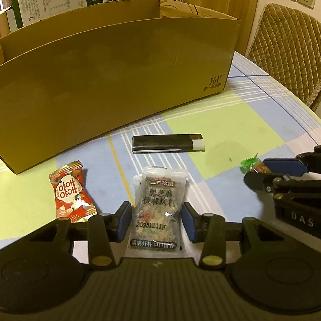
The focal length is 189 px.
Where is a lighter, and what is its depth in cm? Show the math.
Position in the image: (168, 143)
Endpoints: (131, 144), (204, 142)
Apparent size = sqrt((204 - 131)^2 + (144 - 142)^2) = 73 px
Actual size ≈ 8.2 cm
Distance from the camera = focal length * actual size / apparent size = 189 * 8.2 / 73 = 21.2 cm
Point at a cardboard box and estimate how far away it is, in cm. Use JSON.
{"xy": [102, 83], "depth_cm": 16.9}
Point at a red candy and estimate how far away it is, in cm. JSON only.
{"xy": [71, 194], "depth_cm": 15.9}
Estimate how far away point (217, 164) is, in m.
0.205
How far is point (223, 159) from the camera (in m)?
0.209
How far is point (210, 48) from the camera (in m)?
0.203
